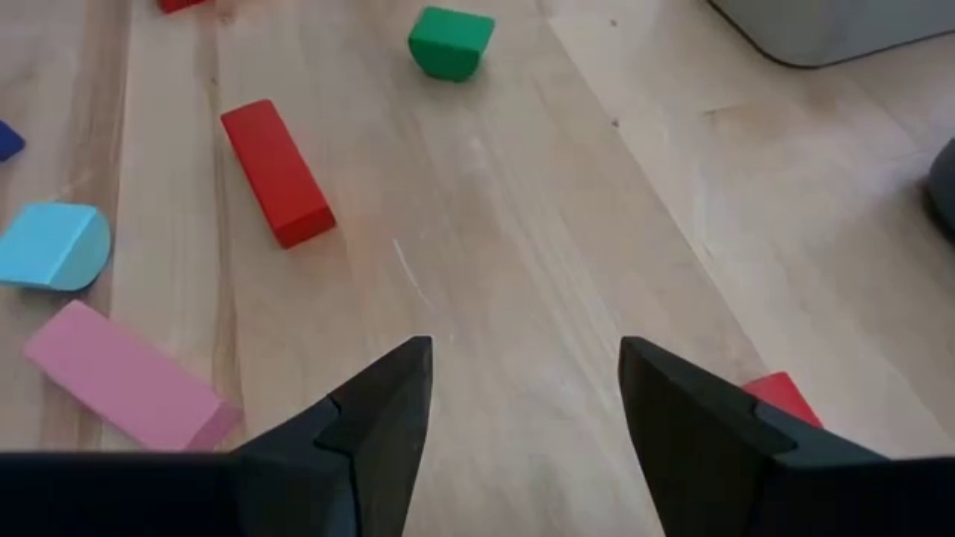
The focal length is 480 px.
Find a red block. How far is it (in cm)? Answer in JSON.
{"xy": [296, 209], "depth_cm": 19.4}
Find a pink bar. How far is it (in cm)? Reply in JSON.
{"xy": [97, 360], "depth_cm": 16.1}
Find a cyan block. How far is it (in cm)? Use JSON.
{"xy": [54, 240], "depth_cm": 18.0}
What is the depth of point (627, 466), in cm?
16.1
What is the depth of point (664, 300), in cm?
19.2
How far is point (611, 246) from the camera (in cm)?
20.5
